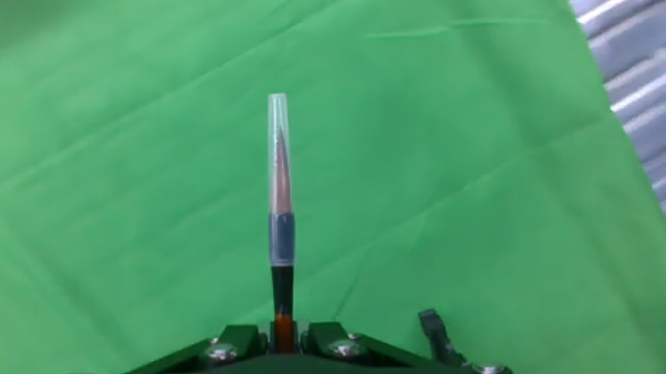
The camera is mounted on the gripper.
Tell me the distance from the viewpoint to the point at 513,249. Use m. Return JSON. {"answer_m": 0.55}
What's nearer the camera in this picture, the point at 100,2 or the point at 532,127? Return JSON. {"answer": "point at 100,2"}
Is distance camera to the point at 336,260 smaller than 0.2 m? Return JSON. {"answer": false}
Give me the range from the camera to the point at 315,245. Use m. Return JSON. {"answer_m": 0.51}
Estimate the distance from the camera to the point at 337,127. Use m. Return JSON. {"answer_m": 0.49}
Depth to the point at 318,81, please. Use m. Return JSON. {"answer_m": 0.48}
